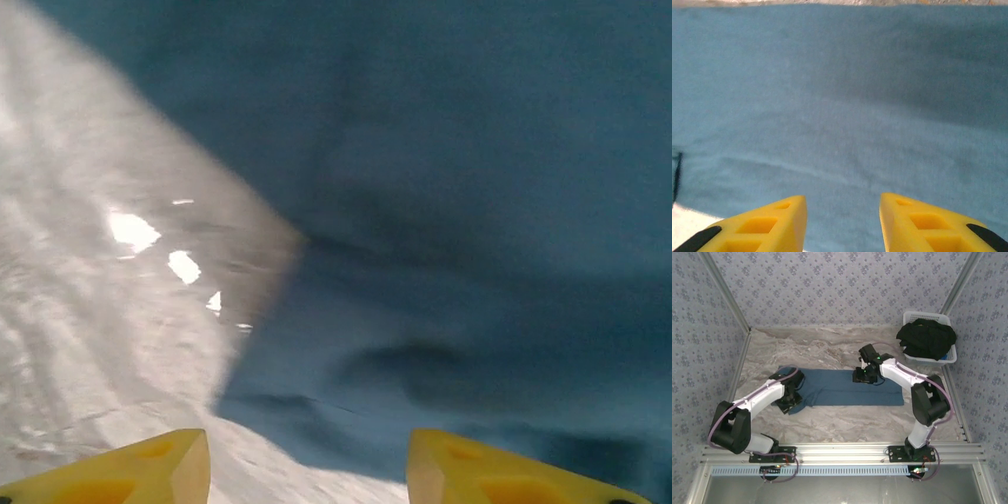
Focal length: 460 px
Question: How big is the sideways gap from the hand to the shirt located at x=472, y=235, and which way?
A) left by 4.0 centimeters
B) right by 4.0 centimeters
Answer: B) right by 4.0 centimeters

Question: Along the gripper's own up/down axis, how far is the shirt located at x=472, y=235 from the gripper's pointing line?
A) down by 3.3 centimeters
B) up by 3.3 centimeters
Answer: B) up by 3.3 centimeters

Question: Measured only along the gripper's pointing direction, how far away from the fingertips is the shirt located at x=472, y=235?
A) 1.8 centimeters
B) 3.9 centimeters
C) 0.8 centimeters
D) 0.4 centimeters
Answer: B) 3.9 centimeters

